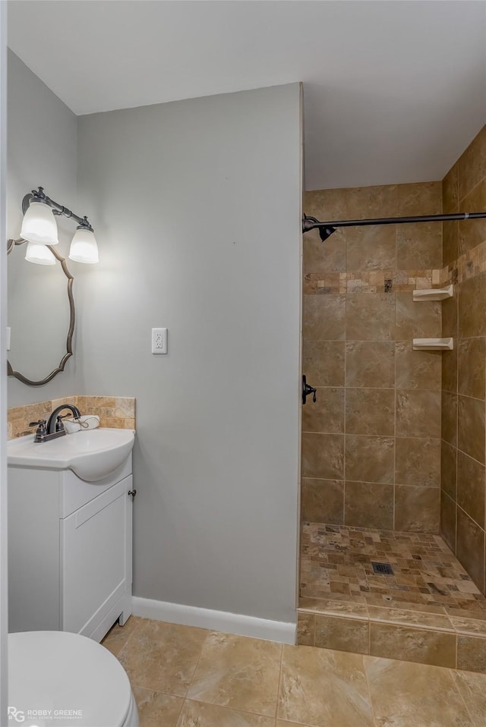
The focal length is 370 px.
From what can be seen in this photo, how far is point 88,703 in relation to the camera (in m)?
0.84

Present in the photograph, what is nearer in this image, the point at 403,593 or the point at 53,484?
the point at 53,484

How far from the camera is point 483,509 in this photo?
185cm

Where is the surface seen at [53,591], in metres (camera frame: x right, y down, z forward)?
(-0.67, 0.81, 1.32)

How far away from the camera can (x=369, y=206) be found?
2.58 m

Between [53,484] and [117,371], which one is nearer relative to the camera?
[53,484]

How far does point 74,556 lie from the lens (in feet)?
4.50

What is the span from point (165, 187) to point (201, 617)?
2.02 meters

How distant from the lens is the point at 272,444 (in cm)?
166

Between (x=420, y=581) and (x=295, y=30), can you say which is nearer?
(x=295, y=30)

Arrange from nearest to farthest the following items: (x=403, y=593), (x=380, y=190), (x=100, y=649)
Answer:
1. (x=100, y=649)
2. (x=403, y=593)
3. (x=380, y=190)

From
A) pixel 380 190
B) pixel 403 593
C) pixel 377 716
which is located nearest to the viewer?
pixel 377 716

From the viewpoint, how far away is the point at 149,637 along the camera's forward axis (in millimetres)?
1665

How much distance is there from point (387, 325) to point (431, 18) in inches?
62.8

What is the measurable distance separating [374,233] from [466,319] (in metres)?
0.86

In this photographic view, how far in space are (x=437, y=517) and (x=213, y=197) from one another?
2.43 meters

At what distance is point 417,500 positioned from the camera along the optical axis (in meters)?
2.51

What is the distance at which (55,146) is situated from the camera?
1.72 metres

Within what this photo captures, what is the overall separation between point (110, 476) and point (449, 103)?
2.31 metres

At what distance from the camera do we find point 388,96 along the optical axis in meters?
1.69

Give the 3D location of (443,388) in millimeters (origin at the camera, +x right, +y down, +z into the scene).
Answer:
(1329, 164, 2461)

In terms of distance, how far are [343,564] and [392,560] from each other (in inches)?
12.3

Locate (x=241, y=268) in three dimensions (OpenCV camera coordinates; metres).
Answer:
(-0.01, -0.43, 1.67)
